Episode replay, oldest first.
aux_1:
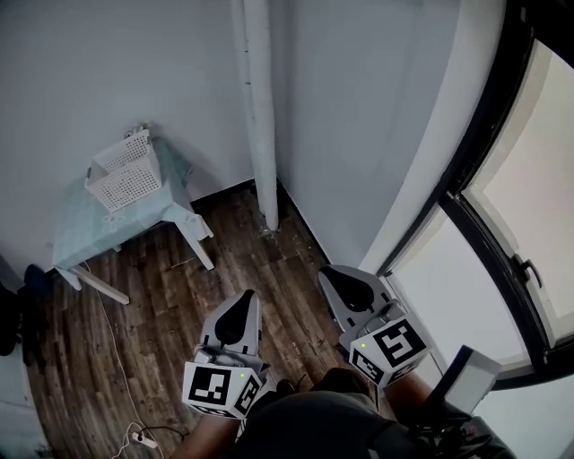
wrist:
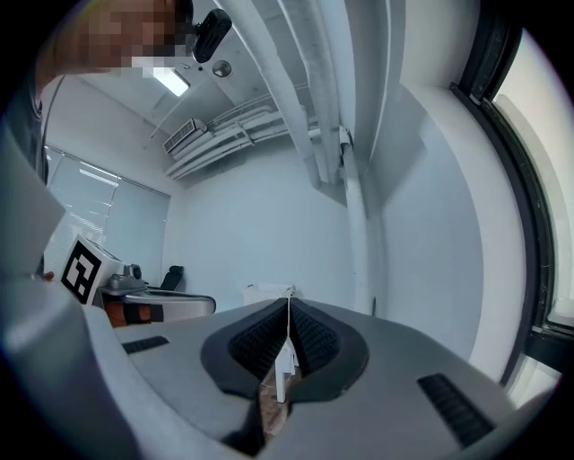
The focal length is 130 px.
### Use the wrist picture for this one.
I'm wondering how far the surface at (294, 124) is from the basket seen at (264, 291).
about 1.20 m

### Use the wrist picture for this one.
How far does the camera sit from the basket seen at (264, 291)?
about 1.03 m

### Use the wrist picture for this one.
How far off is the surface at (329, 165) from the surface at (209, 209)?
about 1.84 m

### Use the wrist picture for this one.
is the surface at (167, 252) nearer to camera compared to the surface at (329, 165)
no

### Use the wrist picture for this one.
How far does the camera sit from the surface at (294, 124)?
about 0.68 m

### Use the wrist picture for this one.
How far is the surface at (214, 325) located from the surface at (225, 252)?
about 1.85 m

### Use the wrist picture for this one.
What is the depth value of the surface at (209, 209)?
about 1.96 m

